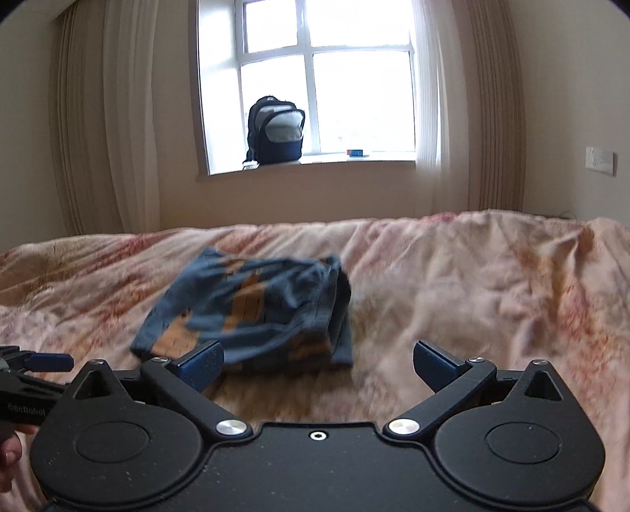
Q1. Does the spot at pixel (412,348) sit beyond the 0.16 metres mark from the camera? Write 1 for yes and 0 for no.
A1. 1

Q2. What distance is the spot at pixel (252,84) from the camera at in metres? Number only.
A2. 2.06

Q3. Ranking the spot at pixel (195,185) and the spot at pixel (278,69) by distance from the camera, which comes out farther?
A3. spot at pixel (278,69)

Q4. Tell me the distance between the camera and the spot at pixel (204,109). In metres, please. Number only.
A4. 1.54

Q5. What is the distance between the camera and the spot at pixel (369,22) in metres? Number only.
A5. 1.70

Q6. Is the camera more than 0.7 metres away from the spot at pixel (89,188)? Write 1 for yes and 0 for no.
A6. 1

